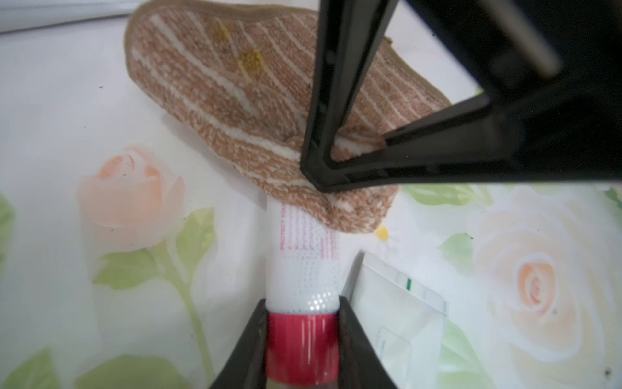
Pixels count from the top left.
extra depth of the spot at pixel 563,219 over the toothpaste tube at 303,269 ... 5.9 centimetres
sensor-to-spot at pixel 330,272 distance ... 8.7 centimetres
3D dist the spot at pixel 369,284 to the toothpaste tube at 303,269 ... 4.4 centimetres
